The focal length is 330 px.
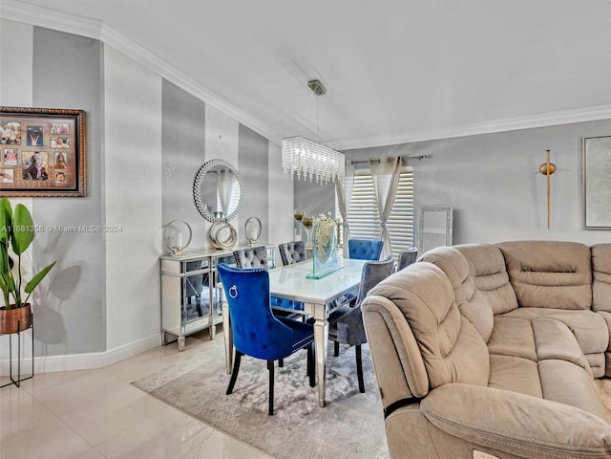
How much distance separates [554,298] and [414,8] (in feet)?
8.97

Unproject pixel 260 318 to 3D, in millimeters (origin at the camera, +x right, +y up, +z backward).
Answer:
(-304, -599, -2211)

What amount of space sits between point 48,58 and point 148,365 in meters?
2.83

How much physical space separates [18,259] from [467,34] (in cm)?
418

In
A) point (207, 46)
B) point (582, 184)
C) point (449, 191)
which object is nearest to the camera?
point (207, 46)

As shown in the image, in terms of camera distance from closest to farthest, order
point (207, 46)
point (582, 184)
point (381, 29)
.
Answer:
1. point (381, 29)
2. point (207, 46)
3. point (582, 184)

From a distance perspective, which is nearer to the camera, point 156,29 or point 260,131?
point 156,29

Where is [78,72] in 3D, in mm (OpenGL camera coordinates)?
(-2010, 1392, -2920)

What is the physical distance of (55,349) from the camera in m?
2.92

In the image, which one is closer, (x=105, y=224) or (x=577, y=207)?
(x=105, y=224)

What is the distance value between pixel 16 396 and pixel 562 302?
179 inches

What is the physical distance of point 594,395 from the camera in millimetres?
1668

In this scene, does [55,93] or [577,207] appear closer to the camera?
[55,93]

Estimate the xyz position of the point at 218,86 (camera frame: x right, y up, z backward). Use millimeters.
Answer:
(-1041, 1700, -3924)

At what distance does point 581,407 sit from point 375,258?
9.76 feet

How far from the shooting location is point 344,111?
4234 mm

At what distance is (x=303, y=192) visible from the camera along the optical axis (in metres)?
5.78

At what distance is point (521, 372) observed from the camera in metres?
1.87

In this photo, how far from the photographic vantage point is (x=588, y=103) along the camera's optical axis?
3.61 metres

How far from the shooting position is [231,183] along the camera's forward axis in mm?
4488

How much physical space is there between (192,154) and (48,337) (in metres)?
2.30

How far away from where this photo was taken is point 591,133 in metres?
3.73

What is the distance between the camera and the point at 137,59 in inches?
128
